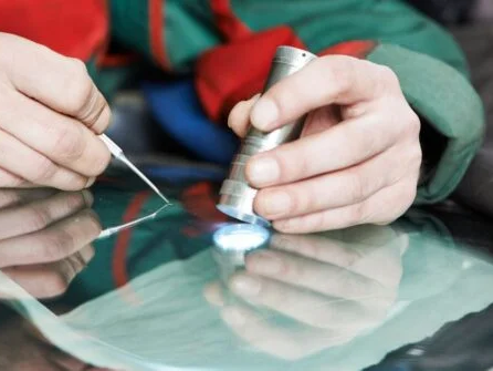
> I'm curious how long the metal tool at column 261, row 142 is. (in cm) Tell me briefly.
close to 8.8 cm
> What width must the gripper clear to close on the metal tool at column 261, row 142, in cm? Tell me briefly.
Best guess: 2.4 cm.
> Give the depth of the metal tool at column 261, row 142 relative to the camera. (in cm) Tell me briefly.
66.3 cm, roughly.
